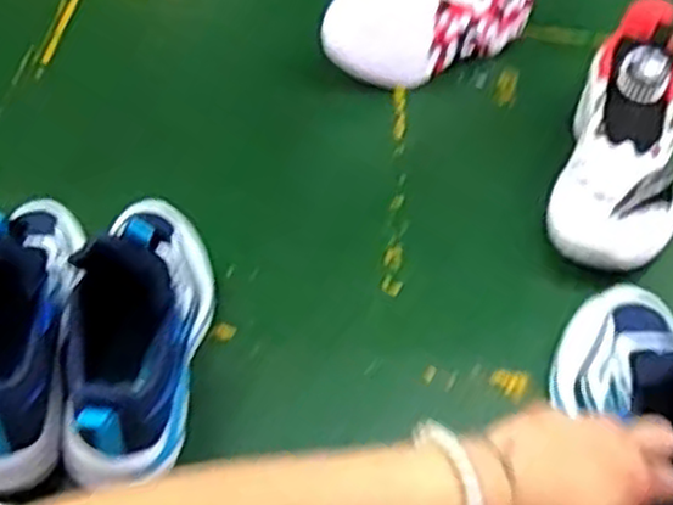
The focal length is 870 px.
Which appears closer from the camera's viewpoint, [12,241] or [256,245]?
[12,241]

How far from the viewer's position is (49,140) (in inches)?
30.81

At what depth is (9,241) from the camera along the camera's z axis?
1.769 feet

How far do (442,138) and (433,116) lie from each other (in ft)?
0.09

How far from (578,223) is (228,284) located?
0.28 metres

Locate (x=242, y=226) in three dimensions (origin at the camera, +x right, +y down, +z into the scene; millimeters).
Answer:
(-81, -22, 751)

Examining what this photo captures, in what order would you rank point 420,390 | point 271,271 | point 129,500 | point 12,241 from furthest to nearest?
1. point 271,271
2. point 420,390
3. point 12,241
4. point 129,500

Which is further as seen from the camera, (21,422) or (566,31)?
(566,31)

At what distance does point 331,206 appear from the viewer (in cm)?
76.3

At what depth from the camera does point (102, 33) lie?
2.928ft

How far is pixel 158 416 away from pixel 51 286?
11.8 centimetres

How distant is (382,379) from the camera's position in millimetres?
653

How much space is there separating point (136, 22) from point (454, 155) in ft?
1.21

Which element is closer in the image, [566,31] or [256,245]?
[256,245]

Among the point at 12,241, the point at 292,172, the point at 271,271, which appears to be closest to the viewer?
the point at 12,241

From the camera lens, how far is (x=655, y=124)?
0.73 metres

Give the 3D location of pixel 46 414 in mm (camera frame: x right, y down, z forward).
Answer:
(-185, 103, 551)

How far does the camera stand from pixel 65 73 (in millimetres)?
850

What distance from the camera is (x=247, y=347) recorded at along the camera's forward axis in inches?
25.95

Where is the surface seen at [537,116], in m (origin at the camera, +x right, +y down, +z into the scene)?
(0.193, -0.133, 0.860)

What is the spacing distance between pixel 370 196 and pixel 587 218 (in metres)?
0.18

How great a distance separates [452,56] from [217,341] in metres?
0.39

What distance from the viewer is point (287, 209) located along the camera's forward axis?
0.77m
